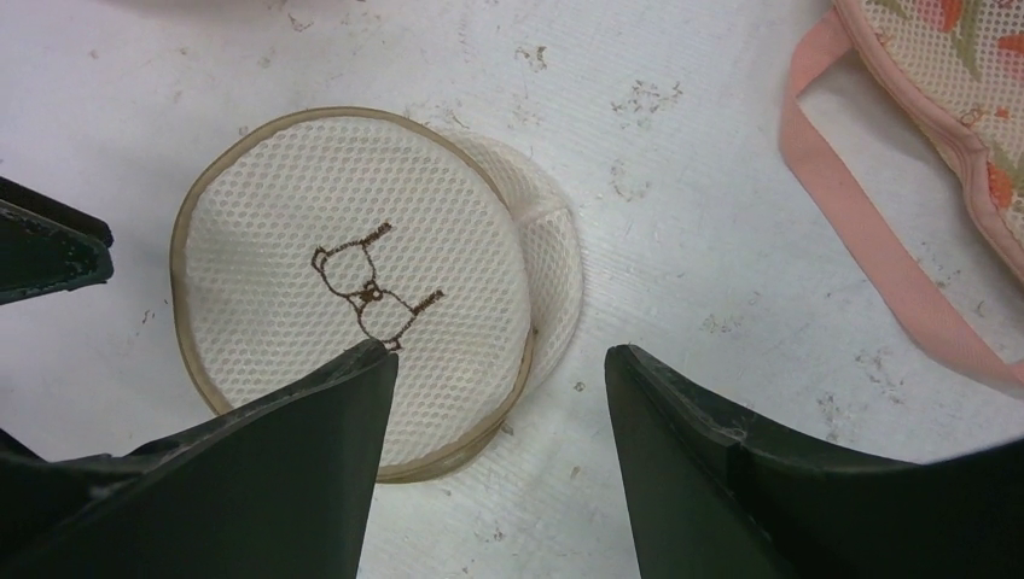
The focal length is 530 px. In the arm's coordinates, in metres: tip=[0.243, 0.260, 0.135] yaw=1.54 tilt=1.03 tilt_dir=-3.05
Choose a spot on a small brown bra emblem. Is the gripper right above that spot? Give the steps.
Small brown bra emblem: pixel (364, 294)
Where the gripper would land: (546, 358)
Gap right in the picture ~ -0.074 m
Gap up in the picture ~ 0.027 m
Picture right, in the arm's axes = (cos(yaw), sin(yaw)) = (cos(1.54), sin(1.54)) = (0.031, 1.000)
Picture up, in the arm's axes = (-sin(yaw), cos(yaw)) = (-1.000, 0.031)
Move = gap right * picture right + gap up * picture up = -0.074 * (0.031, 1.000) + 0.027 * (-1.000, 0.031) = (-0.029, -0.073) m
Target = tip + move = (0.243, 0.260) + (-0.029, -0.073) = (0.214, 0.187) m
Length of the move = sqrt((-0.029)**2 + (-0.073)**2) = 0.079 m
Lined up (within 0.02 m)? 0.079 >= 0.02, so no
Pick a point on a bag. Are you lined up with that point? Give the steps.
Bag: pixel (940, 47)
Where the gripper would land: (546, 358)
Gap right in the picture ~ 0.178 m
Gap up in the picture ~ 0.135 m
Picture right, in the arm's axes = (cos(yaw), sin(yaw)) = (cos(1.54), sin(1.54)) = (0.031, 1.000)
Picture up, in the arm's axes = (-sin(yaw), cos(yaw)) = (-1.000, 0.031)
Move = gap right * picture right + gap up * picture up = 0.178 * (0.031, 1.000) + 0.135 * (-1.000, 0.031) = (-0.129, 0.182) m
Target = tip + move = (0.243, 0.260) + (-0.129, 0.182) = (0.114, 0.442) m
Length of the move = sqrt((-0.129)**2 + 0.182**2) = 0.223 m
Lined up (within 0.02 m)? 0.223 >= 0.02, so no
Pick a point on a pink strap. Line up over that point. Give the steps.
Pink strap: pixel (936, 326)
Where the gripper would land: (546, 358)
Gap right in the picture ~ 0.182 m
Gap up in the picture ~ 0.015 m
Picture right, in the arm's axes = (cos(yaw), sin(yaw)) = (cos(1.54), sin(1.54)) = (0.031, 1.000)
Picture up, in the arm's axes = (-sin(yaw), cos(yaw)) = (-1.000, 0.031)
Move = gap right * picture right + gap up * picture up = 0.182 * (0.031, 1.000) + 0.015 * (-1.000, 0.031) = (-0.009, 0.182) m
Target = tip + move = (0.243, 0.260) + (-0.009, 0.182) = (0.234, 0.442) m
Length of the move = sqrt((-0.009)**2 + 0.182**2) = 0.182 m
Lined up already (within 0.02 m)? 0.182 >= 0.02, so no
